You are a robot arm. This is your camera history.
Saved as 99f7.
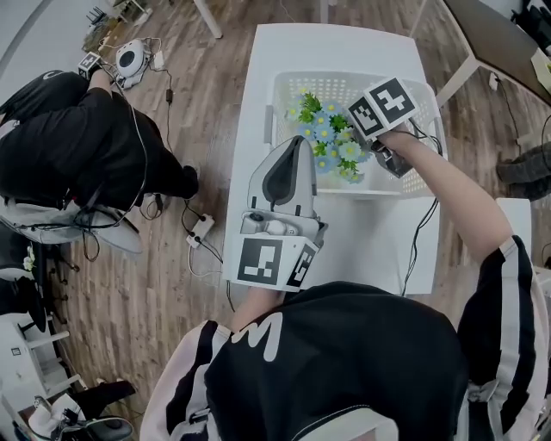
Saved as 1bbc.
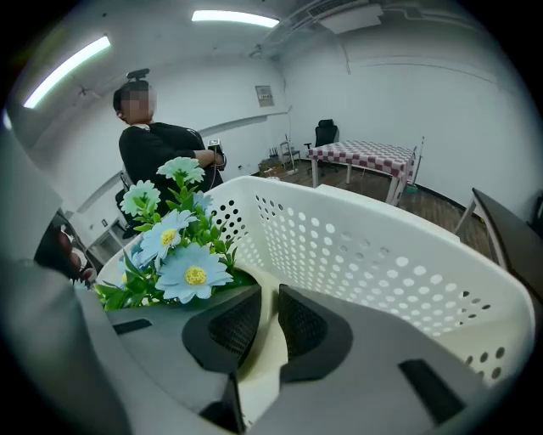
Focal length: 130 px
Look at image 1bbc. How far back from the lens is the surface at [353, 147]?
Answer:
1.18 m
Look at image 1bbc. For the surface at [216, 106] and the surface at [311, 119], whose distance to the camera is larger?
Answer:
the surface at [311, 119]
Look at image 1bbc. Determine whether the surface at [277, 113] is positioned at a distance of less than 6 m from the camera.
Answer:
yes
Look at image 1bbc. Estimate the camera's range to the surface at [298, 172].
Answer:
2.92 m
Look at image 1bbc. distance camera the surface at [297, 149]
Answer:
3.41 m
